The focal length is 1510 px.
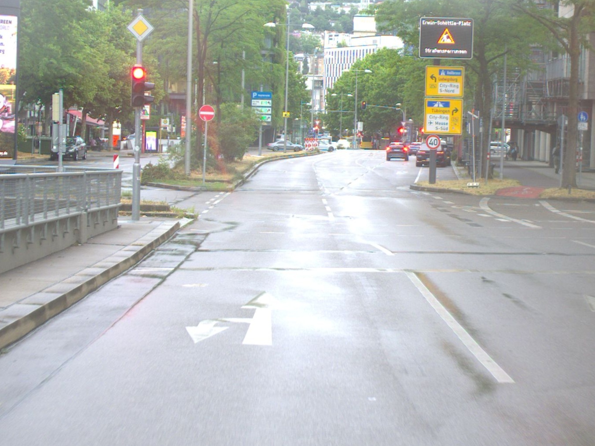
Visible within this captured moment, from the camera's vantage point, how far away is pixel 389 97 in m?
59.6

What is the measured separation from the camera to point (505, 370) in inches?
450

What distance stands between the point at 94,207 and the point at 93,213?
0.08 m

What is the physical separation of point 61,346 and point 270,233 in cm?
1642

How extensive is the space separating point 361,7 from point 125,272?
40.9 metres

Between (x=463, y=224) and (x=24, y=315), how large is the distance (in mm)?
21252

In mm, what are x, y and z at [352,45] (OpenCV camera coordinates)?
(2149, -6964, 59373)

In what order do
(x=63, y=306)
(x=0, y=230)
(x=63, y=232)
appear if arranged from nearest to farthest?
(x=63, y=306) < (x=0, y=230) < (x=63, y=232)

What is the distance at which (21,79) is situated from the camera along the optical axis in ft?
113

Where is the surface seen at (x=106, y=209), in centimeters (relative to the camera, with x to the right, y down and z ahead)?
(-313, -22, 2484)

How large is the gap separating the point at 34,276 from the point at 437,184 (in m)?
41.3

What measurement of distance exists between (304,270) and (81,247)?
3663 mm

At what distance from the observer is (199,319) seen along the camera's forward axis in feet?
47.5

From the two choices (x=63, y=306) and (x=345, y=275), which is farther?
(x=345, y=275)

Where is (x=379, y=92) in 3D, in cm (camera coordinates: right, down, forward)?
(323, -511, 5963)

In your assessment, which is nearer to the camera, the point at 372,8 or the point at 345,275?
the point at 345,275

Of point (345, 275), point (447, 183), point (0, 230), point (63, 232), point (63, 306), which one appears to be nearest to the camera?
point (63, 306)

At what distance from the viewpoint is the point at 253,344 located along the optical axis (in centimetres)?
1274

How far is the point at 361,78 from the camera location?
5937 cm

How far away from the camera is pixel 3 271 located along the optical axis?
17.1 metres

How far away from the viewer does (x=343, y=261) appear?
72.3 feet

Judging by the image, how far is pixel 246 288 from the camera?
17.5 m

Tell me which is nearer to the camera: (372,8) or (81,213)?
(81,213)
